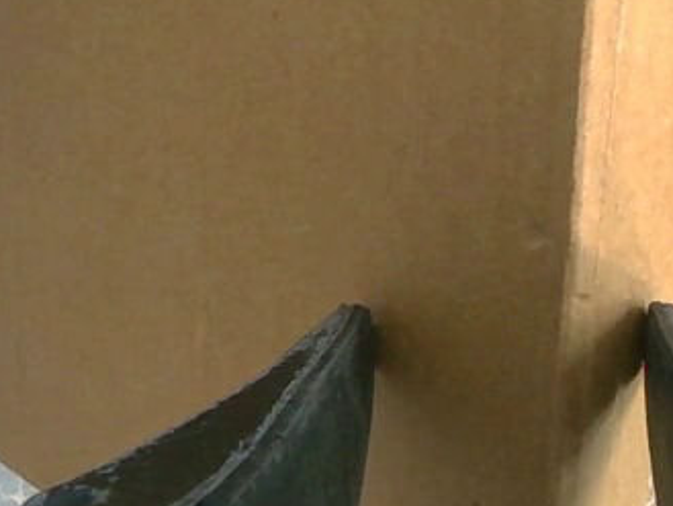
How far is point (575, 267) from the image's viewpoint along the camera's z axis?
0.375ft

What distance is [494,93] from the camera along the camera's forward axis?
0.388ft

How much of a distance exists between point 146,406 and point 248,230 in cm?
5.7

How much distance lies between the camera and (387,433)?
0.142 m

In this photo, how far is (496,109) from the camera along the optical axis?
0.389 feet

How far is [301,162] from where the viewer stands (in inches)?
5.92

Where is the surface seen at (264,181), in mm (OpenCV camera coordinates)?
(-12, -13, 158)

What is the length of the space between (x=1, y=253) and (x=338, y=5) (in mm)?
147

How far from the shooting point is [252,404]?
10.2 centimetres

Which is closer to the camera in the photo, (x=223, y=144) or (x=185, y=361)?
(x=223, y=144)

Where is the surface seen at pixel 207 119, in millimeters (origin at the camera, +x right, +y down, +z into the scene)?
(-23, -25, 170)

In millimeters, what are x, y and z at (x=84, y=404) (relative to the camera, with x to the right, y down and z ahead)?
(-57, 35, 224)

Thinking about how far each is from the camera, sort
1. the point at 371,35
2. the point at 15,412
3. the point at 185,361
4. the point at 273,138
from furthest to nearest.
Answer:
the point at 15,412 > the point at 185,361 > the point at 273,138 > the point at 371,35

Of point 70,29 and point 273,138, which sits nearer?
point 273,138

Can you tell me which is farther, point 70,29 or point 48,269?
point 48,269

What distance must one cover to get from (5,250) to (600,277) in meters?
0.177

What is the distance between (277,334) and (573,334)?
61 millimetres

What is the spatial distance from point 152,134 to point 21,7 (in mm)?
64

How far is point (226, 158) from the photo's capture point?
167mm

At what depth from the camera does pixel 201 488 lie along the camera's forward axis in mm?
78

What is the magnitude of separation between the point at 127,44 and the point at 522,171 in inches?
4.00

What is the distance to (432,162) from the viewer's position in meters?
0.128

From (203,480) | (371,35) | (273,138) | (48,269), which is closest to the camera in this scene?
(203,480)
